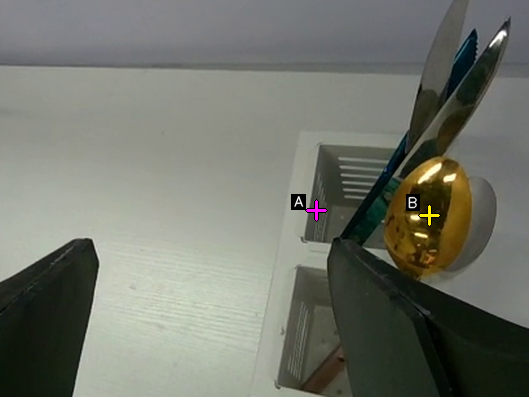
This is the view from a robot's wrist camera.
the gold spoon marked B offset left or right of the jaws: right by 12.2 cm
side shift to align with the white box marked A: right by 7.5 cm
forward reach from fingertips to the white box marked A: 13.9 cm
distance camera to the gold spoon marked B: 28.3 cm
